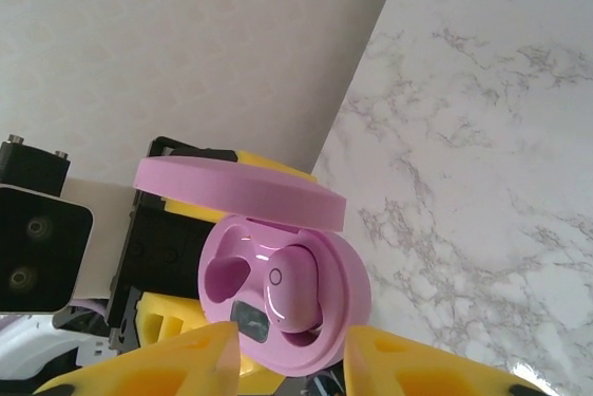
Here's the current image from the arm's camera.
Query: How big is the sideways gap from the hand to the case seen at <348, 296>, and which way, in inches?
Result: Roughly 0.5 in right for the case seen at <348, 296>.
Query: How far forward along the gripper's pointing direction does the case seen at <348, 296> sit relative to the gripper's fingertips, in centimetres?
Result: I'd say 0.8 cm.
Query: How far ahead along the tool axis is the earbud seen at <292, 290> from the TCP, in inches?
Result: 0.4 in along the approach axis.
